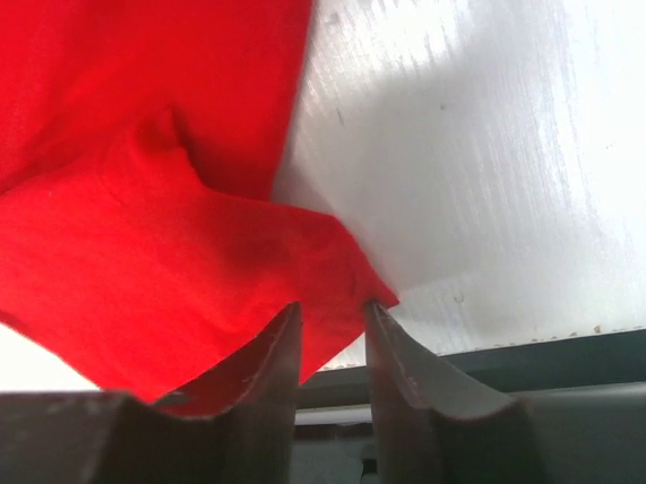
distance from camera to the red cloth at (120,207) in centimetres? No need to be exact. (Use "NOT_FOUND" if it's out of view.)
approx. 14 centimeters
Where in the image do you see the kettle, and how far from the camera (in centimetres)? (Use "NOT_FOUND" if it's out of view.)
NOT_FOUND
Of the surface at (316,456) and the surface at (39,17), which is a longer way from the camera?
the surface at (316,456)
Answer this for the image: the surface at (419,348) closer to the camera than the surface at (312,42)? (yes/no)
yes
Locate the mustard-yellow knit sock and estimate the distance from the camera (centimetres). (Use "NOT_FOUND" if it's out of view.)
NOT_FOUND
